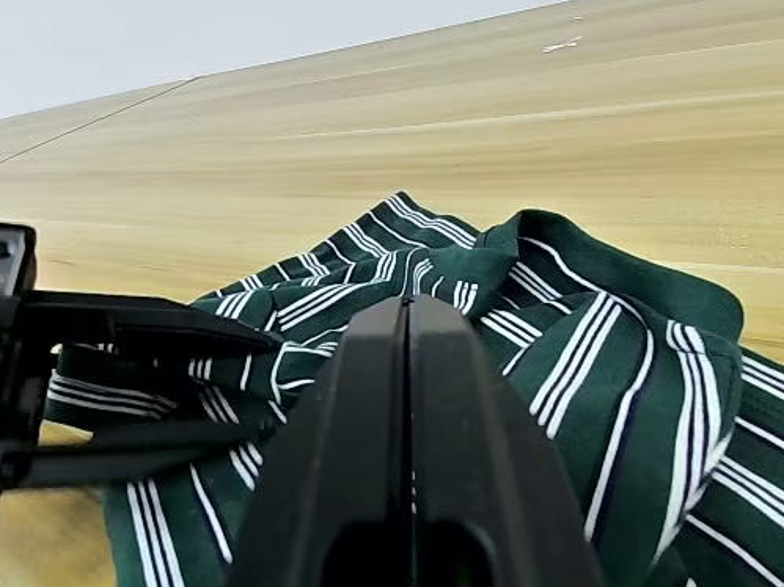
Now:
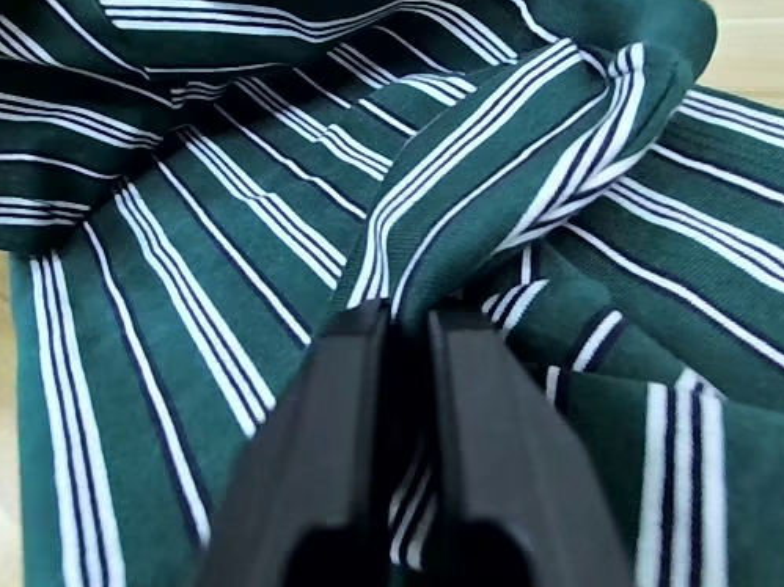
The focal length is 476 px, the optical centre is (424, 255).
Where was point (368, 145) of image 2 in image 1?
hidden
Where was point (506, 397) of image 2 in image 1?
on the gripper
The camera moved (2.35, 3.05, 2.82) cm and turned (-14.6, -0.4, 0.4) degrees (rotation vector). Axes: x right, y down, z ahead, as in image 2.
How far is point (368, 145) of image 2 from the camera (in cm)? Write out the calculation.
Same point in image 1: hidden, so can't triangulate
Depth ≈ 15.4 cm
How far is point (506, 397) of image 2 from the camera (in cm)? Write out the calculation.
Same point in image 1: it moves with the camera, so can't triangulate
Depth ≈ 7.0 cm
